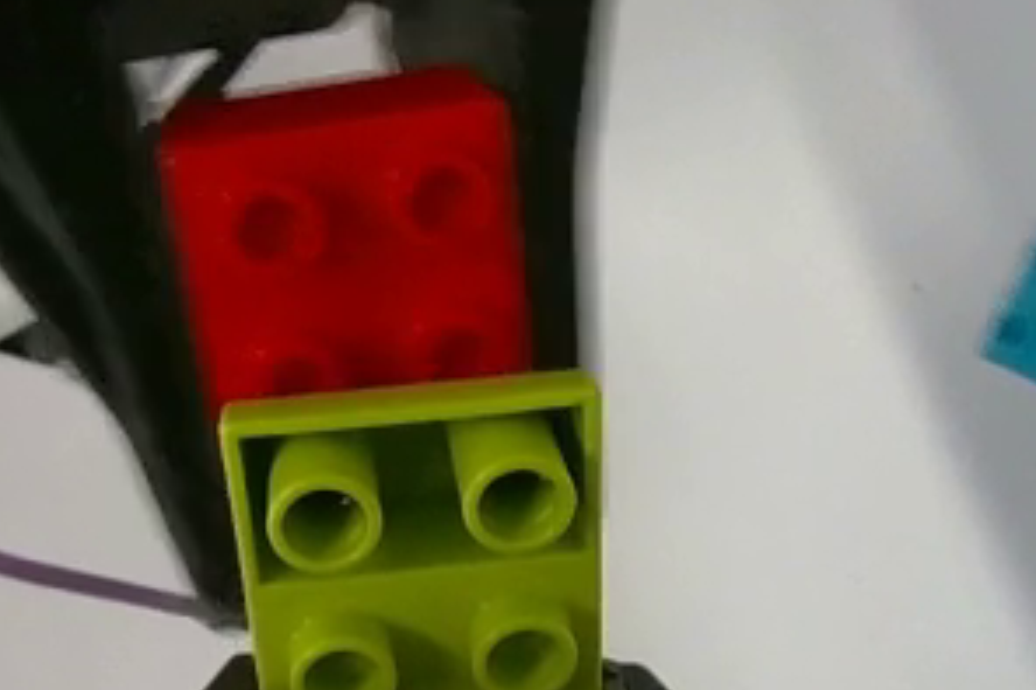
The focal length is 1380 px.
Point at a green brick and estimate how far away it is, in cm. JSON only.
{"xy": [421, 565], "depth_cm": 11.9}
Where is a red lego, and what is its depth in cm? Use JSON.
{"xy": [344, 215], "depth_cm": 13.1}
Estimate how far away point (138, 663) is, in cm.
72.6
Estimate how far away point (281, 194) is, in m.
0.13
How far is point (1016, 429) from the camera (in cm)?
35.2
